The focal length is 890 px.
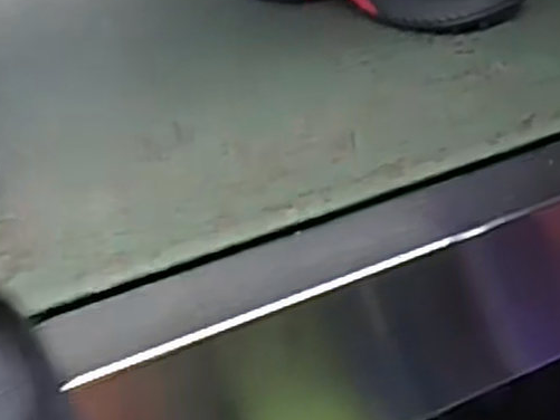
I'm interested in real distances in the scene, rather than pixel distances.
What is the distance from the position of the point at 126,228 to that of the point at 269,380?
1.238 ft

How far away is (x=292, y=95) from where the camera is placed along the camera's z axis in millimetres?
554

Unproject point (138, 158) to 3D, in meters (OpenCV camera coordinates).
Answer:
(-0.080, -0.029, 0.493)

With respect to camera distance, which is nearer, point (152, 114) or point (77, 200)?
point (77, 200)

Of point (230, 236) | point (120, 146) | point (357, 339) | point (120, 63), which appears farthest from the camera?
point (357, 339)

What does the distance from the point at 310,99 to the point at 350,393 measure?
1.133 feet

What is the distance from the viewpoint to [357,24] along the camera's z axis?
2.106 ft

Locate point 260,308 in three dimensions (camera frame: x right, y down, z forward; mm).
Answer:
(-8, 38, 347)

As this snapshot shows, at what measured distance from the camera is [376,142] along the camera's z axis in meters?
0.478

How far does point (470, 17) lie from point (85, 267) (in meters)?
0.331

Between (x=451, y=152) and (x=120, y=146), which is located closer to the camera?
(x=451, y=152)

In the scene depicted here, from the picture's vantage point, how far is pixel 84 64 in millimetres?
622

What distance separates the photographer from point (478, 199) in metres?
0.400

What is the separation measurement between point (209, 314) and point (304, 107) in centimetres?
21.7

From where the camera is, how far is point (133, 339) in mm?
333

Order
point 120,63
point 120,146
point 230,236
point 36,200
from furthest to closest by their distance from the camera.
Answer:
point 120,63, point 120,146, point 36,200, point 230,236

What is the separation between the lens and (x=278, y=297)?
1.166 feet

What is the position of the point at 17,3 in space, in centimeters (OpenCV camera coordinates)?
(-21.9, -17.2, 72.4)

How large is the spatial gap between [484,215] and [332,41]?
26.7 cm

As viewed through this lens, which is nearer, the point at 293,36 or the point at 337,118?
the point at 337,118

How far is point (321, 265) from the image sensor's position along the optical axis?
0.369m

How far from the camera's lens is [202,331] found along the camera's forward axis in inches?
13.39
